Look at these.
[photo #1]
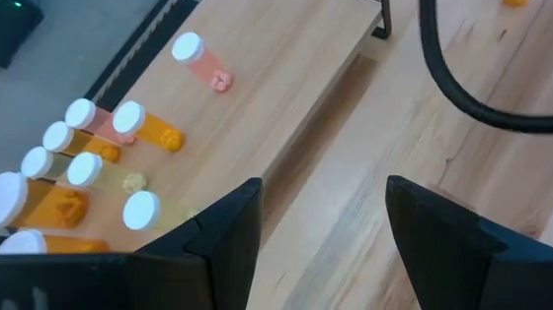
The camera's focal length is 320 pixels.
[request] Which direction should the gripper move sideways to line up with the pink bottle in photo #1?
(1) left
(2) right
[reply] (1)
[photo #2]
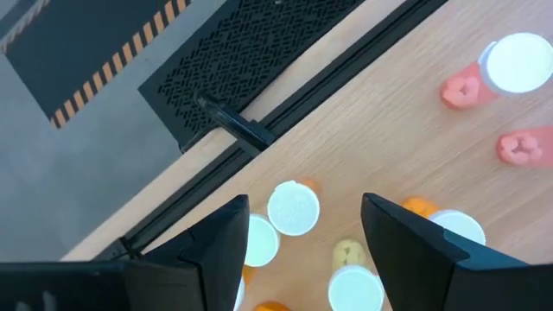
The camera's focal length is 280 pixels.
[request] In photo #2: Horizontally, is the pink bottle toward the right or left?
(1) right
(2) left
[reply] (1)
